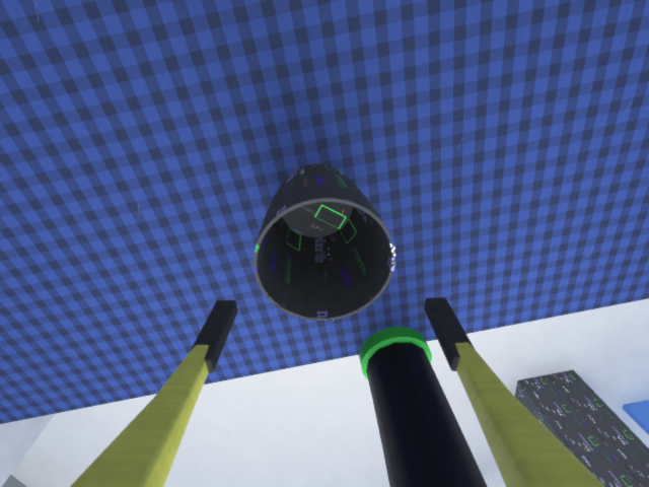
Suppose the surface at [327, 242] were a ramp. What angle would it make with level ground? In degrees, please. 83
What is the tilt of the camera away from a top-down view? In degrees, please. 28
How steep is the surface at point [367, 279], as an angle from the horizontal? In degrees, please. 89
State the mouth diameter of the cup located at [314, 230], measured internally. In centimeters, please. 9
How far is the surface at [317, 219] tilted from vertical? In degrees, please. 90
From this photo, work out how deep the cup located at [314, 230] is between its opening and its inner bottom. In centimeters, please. 11
